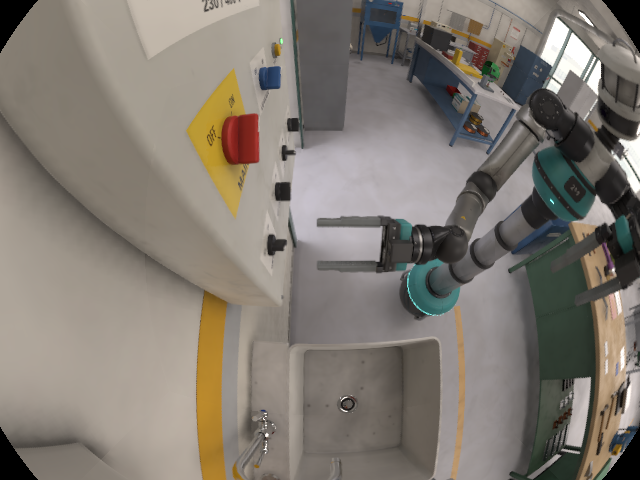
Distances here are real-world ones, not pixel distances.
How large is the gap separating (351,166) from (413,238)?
1893 millimetres

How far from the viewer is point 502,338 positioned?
1303mm

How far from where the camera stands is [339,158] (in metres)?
2.125

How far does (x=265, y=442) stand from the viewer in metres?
0.421

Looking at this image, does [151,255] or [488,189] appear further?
[488,189]

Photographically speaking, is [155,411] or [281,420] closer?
[155,411]

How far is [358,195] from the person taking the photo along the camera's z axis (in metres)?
1.914

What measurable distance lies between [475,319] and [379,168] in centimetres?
163.0

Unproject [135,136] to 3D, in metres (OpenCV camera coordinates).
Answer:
(-0.090, -0.050, 0.074)

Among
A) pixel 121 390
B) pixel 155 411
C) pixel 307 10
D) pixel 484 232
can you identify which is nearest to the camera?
pixel 121 390

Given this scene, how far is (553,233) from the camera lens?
1.210 m

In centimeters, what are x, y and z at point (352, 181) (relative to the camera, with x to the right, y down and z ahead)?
(29.8, -53.7, 198.7)

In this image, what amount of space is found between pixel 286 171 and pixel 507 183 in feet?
9.672

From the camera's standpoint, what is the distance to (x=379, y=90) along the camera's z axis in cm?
288.1

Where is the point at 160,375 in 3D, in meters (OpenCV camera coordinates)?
(-0.215, 0.183, 0.208)

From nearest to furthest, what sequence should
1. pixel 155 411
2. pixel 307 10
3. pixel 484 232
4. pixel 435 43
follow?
pixel 155 411
pixel 307 10
pixel 484 232
pixel 435 43

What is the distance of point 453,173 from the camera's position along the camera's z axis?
2.074m

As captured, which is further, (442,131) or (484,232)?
(442,131)

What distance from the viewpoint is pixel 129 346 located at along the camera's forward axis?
167 millimetres

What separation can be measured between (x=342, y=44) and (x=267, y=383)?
7.621ft

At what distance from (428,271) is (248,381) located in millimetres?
1073

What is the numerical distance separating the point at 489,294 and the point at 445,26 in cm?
523.8

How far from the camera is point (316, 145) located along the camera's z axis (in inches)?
87.35
